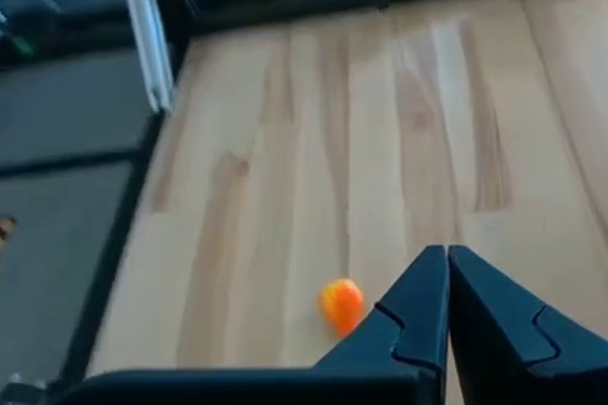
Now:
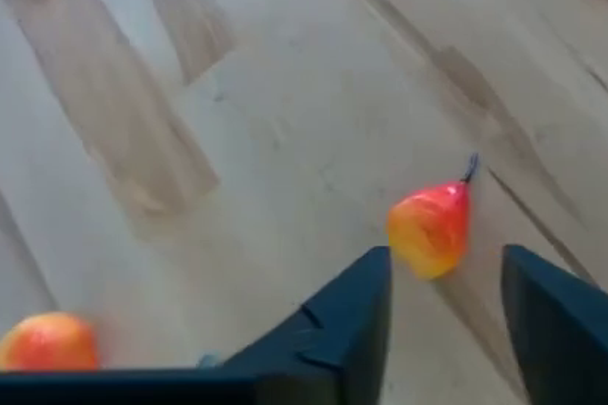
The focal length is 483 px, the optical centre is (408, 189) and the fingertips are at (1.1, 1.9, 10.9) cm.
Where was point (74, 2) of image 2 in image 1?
[434, 141]
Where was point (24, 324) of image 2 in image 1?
[340, 280]
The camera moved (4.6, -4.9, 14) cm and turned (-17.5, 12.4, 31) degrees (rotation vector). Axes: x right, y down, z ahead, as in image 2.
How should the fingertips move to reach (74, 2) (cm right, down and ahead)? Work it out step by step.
Same point in image 1: (434, 141)
Lens distortion: small
With the camera's turn undone = (434, 141) rotated by (17.5, -12.4, -31) degrees = (257, 9)
Disparity in x = 257 − 74 = 183 px
Pixels from centre = 257 − 408 = -151 px
Depth = (focal length × move right − pixels from centre × move ahead) ÷ disparity = (483 × 4.6 − (-151) × 14) ÷ 183 = (2221.8 − (-2114)) ÷ 183 = 4335.8 ÷ 183 = 23.7 cm
Right of the camera ≈ -16.6 cm
Down from the camera ≈ -9.3 cm
Offset = (right, down, depth) − fingertips = (-16.6, -9.3, 23.7) − (1.1, 1.9, 10.9) = (-17.7, -11.2, 12.8) cm
Between the fingers? no
